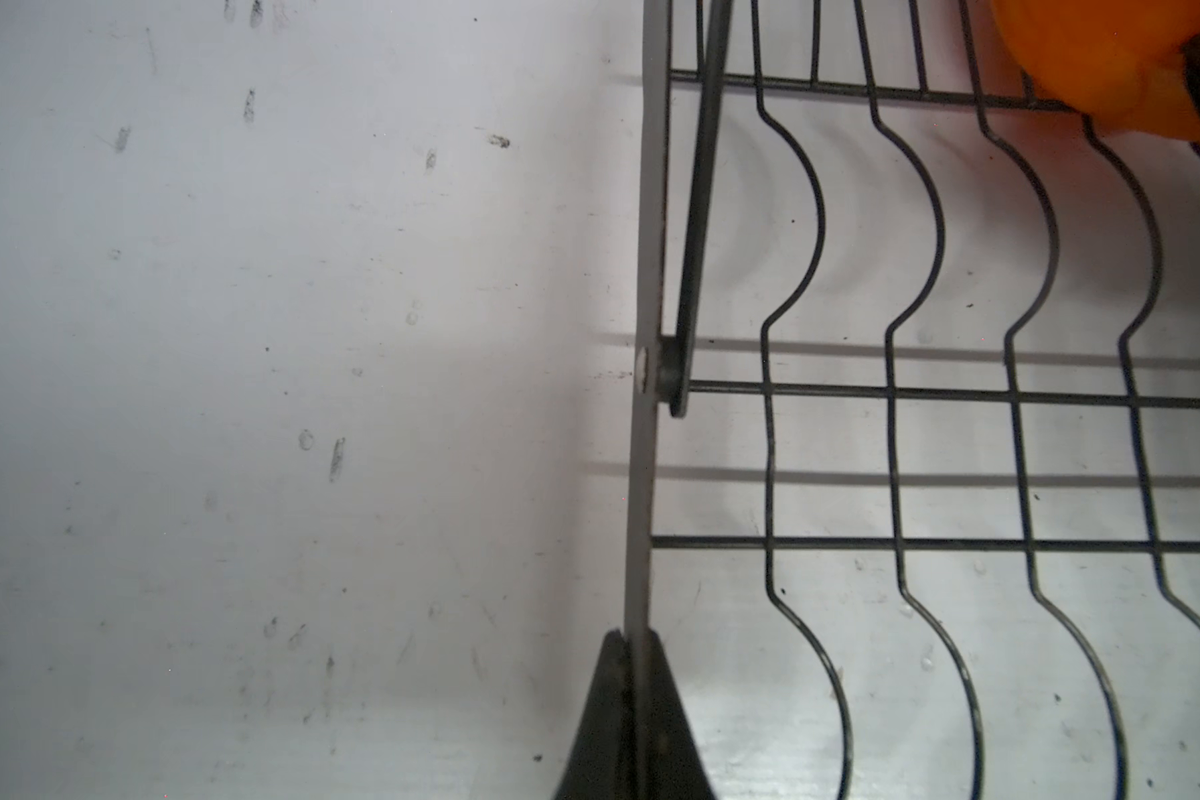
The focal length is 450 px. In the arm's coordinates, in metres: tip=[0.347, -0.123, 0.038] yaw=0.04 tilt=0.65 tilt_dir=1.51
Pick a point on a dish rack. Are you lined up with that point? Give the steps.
Dish rack: at (1164, 380)
Spot straight below the gripper: (614, 605)
Error right in the picture ≈ 0.176 m
Error up in the picture ≈ 0.062 m
Picture right, in the arm's axes = (cos(yaw), sin(yaw)) = (cos(0.04), sin(0.04)) = (0.999, 0.040)
Picture up, in the arm's axes = (-sin(yaw), cos(yaw)) = (-0.040, 0.999)
Move = error right × picture right + error up × picture up = 0.176 × (0.999, 0.040) + 0.062 × (-0.040, 0.999) = (0.173, 0.069) m
Target = tip + move = (0.347, -0.123) + (0.173, 0.069) = (0.520, -0.054) m
Length of the move = √(0.173² + 0.069²) = 0.186 m
Lined up (within 0.02 m)? 0.186 ≥ 0.02, so no
